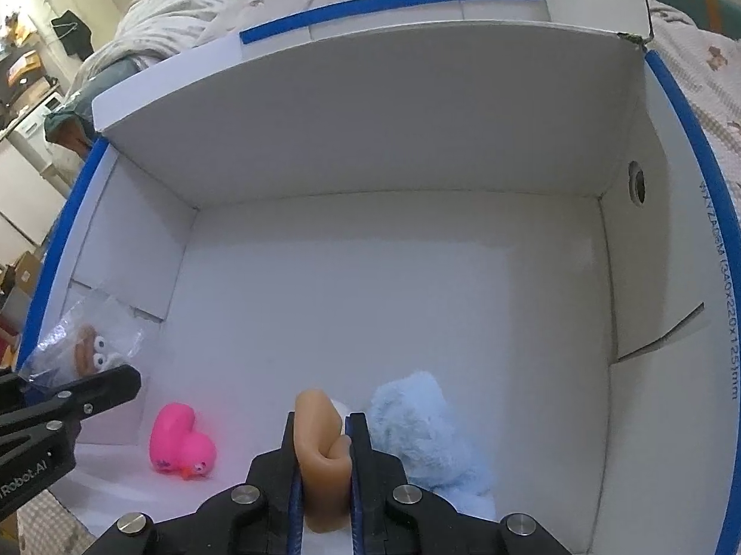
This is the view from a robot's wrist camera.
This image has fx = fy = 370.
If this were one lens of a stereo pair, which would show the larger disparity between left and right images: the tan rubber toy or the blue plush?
The tan rubber toy.
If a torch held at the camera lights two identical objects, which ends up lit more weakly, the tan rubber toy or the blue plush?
The blue plush.
